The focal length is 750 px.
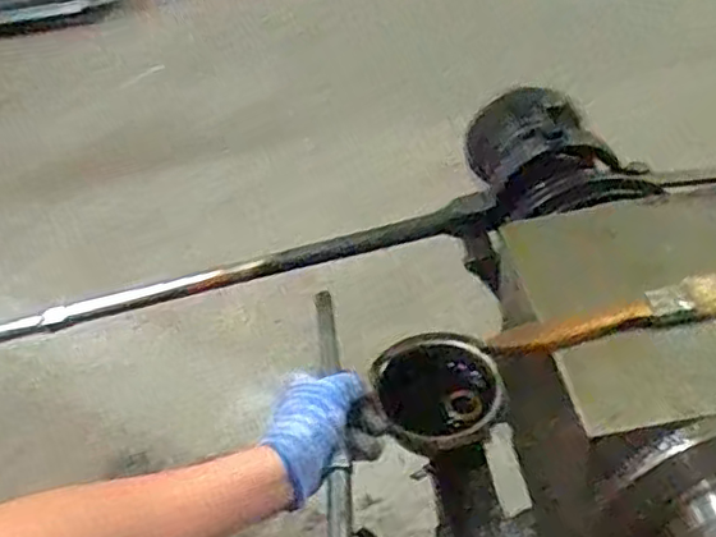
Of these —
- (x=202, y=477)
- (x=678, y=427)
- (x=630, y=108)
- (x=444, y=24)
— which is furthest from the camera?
(x=630, y=108)

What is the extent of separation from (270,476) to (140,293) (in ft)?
0.69

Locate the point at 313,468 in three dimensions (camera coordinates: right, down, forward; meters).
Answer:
(-0.031, 0.143, 0.538)

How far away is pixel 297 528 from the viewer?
1463 mm

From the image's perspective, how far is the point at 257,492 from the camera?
1.687 feet

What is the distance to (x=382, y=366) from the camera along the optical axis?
727mm

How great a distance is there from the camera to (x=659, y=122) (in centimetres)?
96.4

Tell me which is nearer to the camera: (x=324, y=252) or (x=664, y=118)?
(x=324, y=252)

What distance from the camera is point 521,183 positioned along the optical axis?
0.60m

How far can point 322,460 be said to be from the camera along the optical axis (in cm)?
54.0

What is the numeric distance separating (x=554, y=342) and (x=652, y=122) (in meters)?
0.68

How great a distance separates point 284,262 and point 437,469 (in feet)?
0.82

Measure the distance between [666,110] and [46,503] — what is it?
33.35 inches

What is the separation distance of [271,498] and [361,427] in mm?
122

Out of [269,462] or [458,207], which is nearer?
[269,462]

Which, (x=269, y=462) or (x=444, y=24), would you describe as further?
(x=444, y=24)

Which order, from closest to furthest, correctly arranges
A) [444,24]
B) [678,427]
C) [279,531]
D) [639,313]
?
1. [678,427]
2. [639,313]
3. [444,24]
4. [279,531]

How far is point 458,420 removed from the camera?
0.70 meters

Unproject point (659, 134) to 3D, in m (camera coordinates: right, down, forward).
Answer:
(0.402, -0.178, 0.980)

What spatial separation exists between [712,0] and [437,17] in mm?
384

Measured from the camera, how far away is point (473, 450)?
705 millimetres

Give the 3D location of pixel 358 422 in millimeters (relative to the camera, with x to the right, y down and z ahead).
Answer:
(1, 127, 618)

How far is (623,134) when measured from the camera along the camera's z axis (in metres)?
0.99
